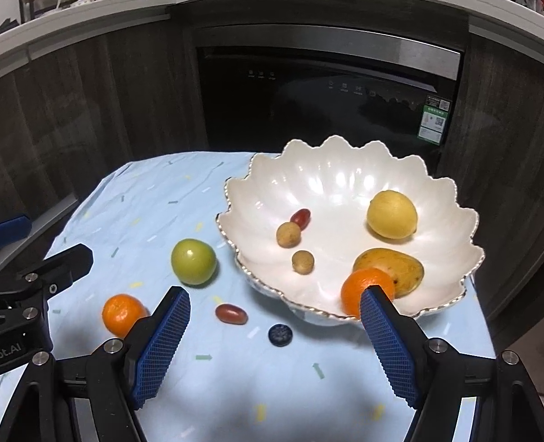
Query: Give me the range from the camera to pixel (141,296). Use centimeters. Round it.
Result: ~27 centimetres.
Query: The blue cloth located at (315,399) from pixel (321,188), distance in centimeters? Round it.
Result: ~27 centimetres.
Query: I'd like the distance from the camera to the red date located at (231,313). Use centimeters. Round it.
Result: ~25 centimetres.
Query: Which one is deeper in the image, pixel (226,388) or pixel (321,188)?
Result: Pixel (321,188).
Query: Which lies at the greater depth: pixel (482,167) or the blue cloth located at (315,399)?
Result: Pixel (482,167).
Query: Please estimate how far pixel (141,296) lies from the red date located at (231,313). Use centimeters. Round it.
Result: ~11 centimetres.
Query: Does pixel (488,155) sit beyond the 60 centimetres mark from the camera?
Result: No.
